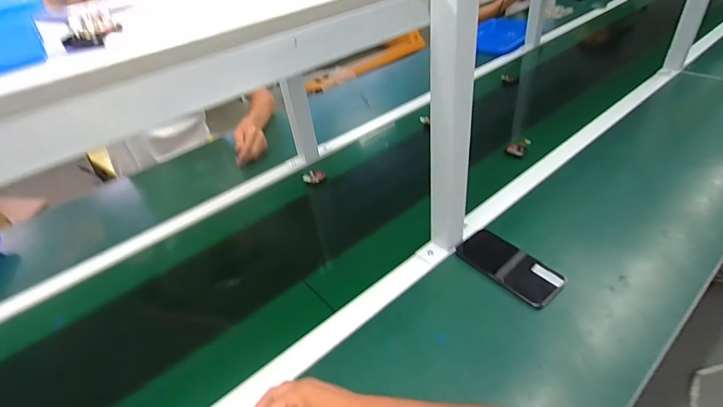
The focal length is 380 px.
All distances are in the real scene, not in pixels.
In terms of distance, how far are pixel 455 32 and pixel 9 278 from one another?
92.7 cm

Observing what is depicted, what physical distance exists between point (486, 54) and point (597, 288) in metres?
1.063

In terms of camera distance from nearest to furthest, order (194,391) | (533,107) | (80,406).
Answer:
(194,391), (80,406), (533,107)

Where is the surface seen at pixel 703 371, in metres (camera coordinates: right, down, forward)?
(0.915, 0.451, 1.022)

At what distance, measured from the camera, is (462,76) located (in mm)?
462

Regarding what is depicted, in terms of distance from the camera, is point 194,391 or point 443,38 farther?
point 194,391

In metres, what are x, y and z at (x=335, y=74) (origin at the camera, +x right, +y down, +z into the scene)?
(-0.173, -0.848, 2.509)

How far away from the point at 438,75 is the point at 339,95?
197.3 centimetres

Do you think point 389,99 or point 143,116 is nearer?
point 143,116

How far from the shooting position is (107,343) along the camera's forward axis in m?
1.066

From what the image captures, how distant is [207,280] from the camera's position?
1.154 meters

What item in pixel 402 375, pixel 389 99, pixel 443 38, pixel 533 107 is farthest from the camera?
pixel 389 99

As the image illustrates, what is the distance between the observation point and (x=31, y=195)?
206.1cm

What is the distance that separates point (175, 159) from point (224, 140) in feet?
0.477

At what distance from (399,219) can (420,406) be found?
0.362m

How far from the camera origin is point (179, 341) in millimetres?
1160

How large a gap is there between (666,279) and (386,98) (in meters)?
1.691

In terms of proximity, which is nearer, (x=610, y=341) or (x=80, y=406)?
(x=610, y=341)

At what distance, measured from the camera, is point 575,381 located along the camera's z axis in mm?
475

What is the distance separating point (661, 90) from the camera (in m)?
0.998

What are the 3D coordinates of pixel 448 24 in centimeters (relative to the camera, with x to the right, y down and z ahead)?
(9.8, -20.2, 43.2)

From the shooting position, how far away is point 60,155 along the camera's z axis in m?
0.277

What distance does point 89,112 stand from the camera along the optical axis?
27.7 centimetres
